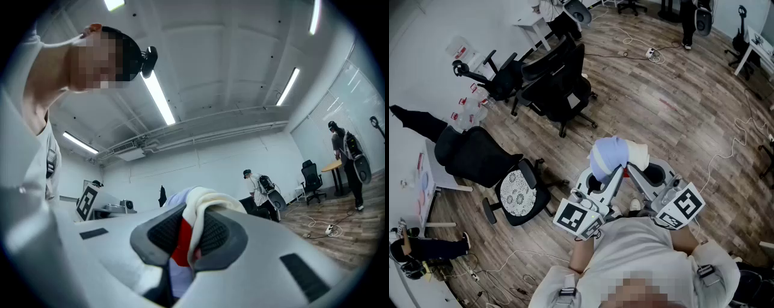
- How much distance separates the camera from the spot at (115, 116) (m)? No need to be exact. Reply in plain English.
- Measured from the camera, the spot at (115, 116) is 1.9 meters away.
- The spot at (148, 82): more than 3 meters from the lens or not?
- no
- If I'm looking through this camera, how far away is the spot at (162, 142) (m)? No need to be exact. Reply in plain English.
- In this image, the depth of the spot at (162, 142) is roughly 3.1 meters.
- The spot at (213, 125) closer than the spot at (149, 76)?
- no
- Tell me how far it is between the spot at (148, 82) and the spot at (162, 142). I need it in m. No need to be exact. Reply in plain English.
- The segment joining the spot at (148, 82) and the spot at (162, 142) has a length of 2.2 meters.
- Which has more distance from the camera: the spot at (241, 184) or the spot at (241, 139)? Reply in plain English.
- Between the spot at (241, 184) and the spot at (241, 139), the one that lies farther from the camera is the spot at (241, 139).
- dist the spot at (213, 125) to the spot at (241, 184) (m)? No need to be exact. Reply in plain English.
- The spot at (241, 184) lies at a distance from the spot at (213, 125) of about 2.1 meters.
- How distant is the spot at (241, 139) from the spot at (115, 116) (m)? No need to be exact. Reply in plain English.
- distance from the spot at (115, 116) to the spot at (241, 139) is roughly 4.0 meters
